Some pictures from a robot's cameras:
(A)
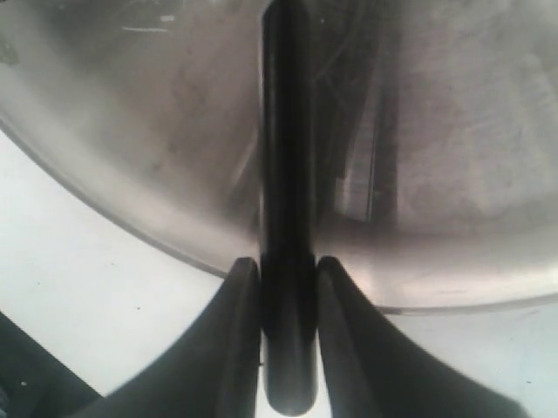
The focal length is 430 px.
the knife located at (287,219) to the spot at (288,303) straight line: 0.9 inches
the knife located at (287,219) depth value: 4.4 inches
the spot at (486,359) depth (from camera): 6.0 inches
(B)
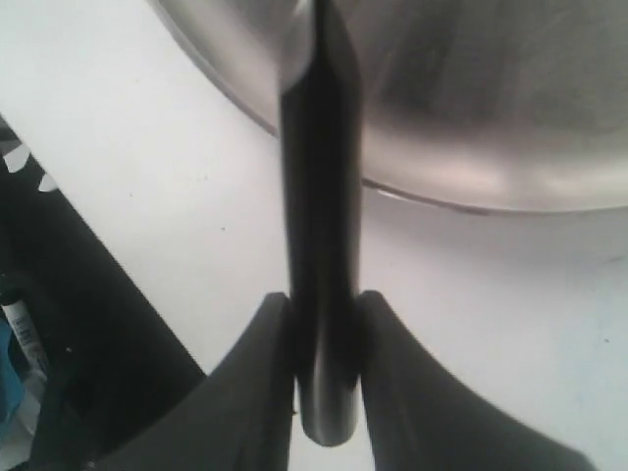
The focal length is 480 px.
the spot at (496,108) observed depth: 5.9 inches
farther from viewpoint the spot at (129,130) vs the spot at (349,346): The spot at (129,130)
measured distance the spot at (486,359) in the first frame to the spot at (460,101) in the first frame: 3.7 inches
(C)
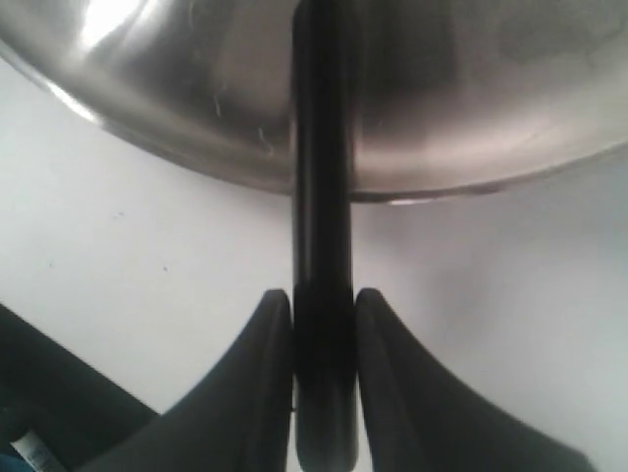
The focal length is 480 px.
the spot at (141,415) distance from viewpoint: 7.3 inches
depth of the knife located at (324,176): 4.4 inches
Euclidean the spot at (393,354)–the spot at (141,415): 5.6 inches
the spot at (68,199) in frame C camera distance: 6.2 inches
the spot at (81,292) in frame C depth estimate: 6.6 inches
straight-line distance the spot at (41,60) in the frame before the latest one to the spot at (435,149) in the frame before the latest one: 6.0 inches
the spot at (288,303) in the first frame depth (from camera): 3.9 inches
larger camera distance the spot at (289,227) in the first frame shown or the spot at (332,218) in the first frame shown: The spot at (332,218) in the first frame shown
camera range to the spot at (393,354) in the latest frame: 3.2 inches
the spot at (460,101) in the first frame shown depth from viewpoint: 4.5 inches
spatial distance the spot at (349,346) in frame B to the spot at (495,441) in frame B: 1.3 inches
